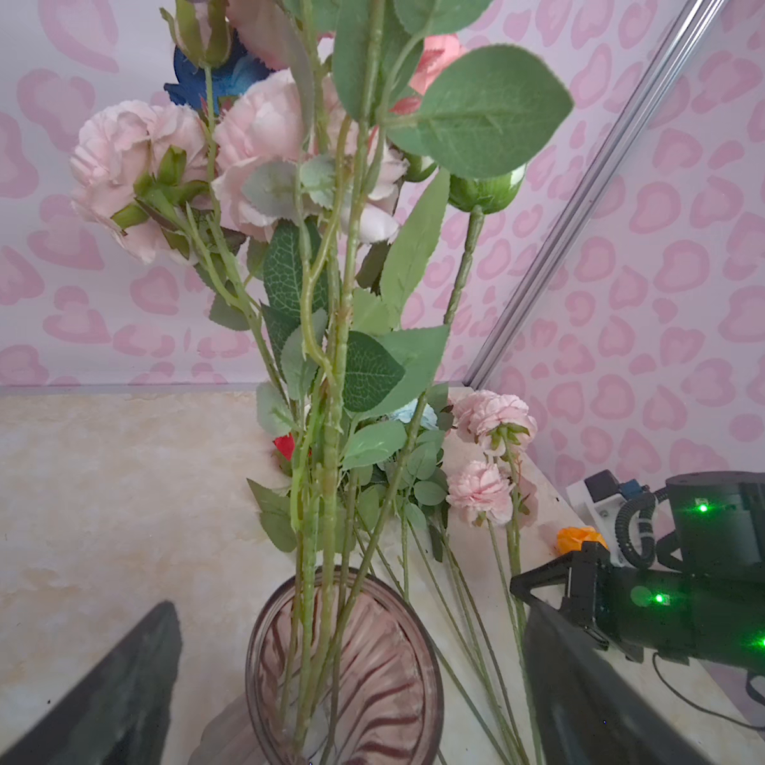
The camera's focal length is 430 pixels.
If the gripper shifted slightly left, as seen from its camera, would its distance to the dark blue bloom located at [243, 70] become smaller or larger?
Answer:
Smaller.
Which vertical line of a 3x3 composition grid lies farther from the dark blue bloom located at [243, 70]: left or right?
Answer:
Right.
Would a line sliding down from the top of the photo reach the dark blue bloom located at [243, 70] before the vase located at [391, 692]?
Answer:
Yes.
